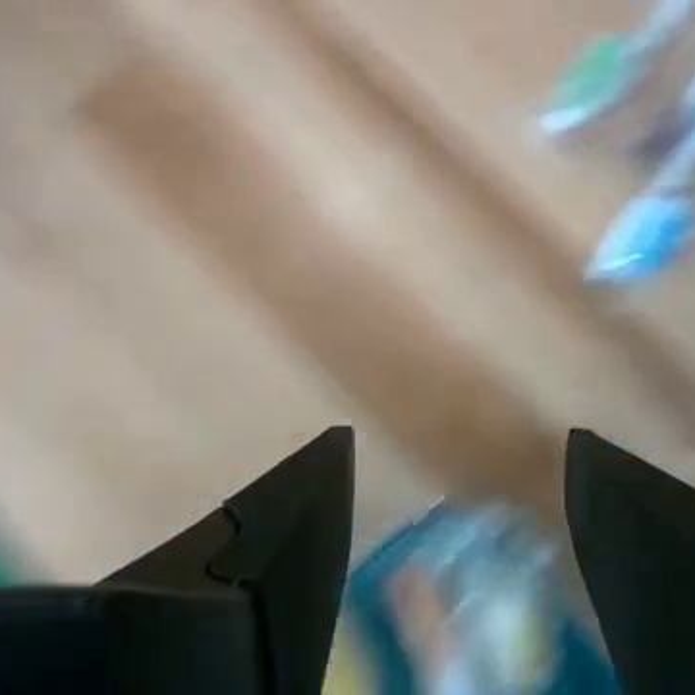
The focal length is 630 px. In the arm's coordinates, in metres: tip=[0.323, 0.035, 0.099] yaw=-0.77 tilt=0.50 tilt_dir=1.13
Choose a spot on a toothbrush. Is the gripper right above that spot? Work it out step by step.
Toothbrush: pixel (609, 70)
Going straight down, the gripper lands at: (501, 448)
Error right in the picture ≈ 0.039 m
Error up in the picture ≈ 0.124 m
Picture right, in the arm's axes = (cos(yaw), sin(yaw)) = (cos(-0.77), sin(-0.77)) = (0.718, -0.696)
Picture up, in the arm's axes = (-sin(yaw), cos(yaw)) = (0.696, 0.718)
Move = error right × picture right + error up × picture up = 0.039 × (0.718, -0.696) + 0.124 × (0.696, 0.718) = (0.114, 0.062) m
New position = tip + move = (0.323, 0.035) + (0.114, 0.062) = (0.437, 0.097) m
Distance to move = √(0.114² + 0.062²) = 0.130 m
Lined up (within 0.02 m)? 0.130 ≥ 0.02, so no
